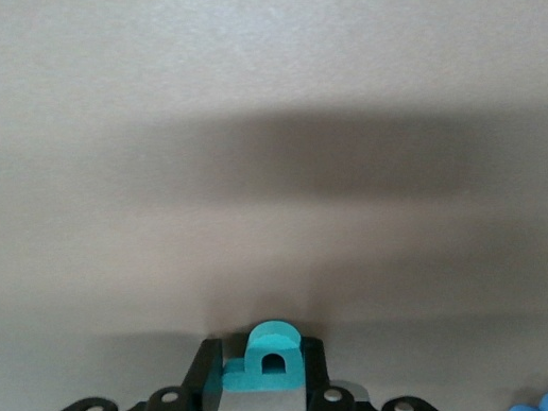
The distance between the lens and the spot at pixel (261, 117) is 5in.
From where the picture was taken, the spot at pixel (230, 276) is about 6in away.
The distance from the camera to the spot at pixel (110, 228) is 6in.
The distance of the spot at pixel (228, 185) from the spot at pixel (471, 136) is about 3in.
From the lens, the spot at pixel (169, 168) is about 6in away.
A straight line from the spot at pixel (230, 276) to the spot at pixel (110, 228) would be 2in long.
